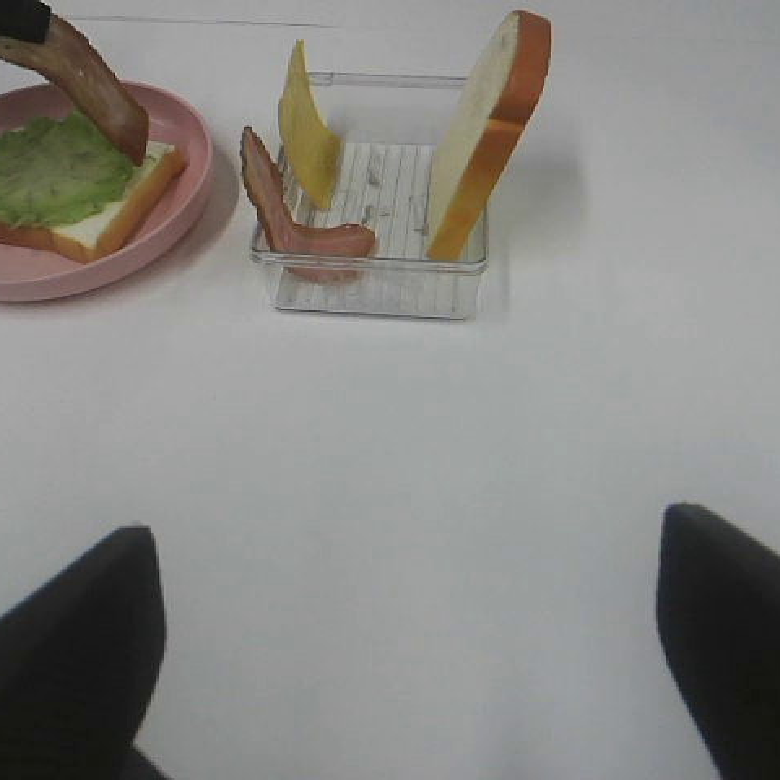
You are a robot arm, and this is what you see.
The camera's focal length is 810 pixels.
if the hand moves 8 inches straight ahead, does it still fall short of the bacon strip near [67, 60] Yep
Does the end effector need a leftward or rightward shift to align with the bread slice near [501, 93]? Right
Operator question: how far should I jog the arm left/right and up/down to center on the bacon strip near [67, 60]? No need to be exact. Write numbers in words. Left seven inches, up three inches
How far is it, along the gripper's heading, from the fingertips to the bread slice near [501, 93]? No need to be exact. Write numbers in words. Thirteen inches
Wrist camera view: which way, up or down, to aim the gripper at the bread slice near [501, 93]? Up
